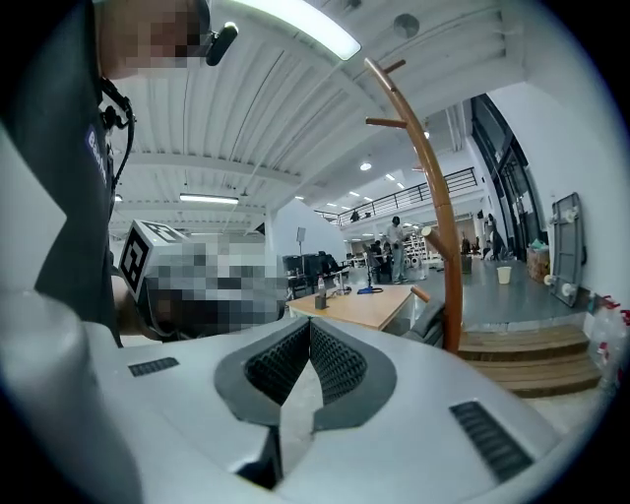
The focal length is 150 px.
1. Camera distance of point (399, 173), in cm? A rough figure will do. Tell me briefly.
In camera coordinates, point (399, 173) has a depth of 609 cm.
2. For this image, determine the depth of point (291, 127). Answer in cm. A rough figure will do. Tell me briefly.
The depth of point (291, 127) is 163 cm.
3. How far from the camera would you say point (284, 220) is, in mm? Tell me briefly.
Measured from the camera, point (284, 220) is 4413 mm away.
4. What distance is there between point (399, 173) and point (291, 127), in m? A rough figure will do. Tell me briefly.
The Euclidean distance from point (399, 173) to point (291, 127) measures 6.48 m.
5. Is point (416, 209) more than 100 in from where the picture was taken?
Yes
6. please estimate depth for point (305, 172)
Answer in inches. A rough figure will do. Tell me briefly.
Point (305, 172) appears at a camera distance of 105 in.
